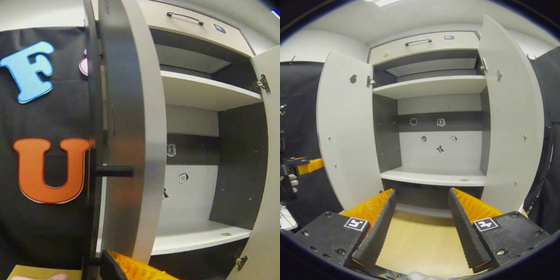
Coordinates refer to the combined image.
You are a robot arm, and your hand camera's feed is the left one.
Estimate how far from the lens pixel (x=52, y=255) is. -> About 63.9 cm from the camera.
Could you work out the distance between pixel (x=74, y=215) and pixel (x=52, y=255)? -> approx 24.2 cm
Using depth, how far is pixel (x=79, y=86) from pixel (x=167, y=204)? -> I'd say 57.8 cm.
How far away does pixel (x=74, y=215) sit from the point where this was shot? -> It's roughly 68.2 cm from the lens.
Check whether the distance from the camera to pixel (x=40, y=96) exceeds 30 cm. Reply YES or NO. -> YES
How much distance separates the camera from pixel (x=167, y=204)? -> Looks like 63.8 cm.
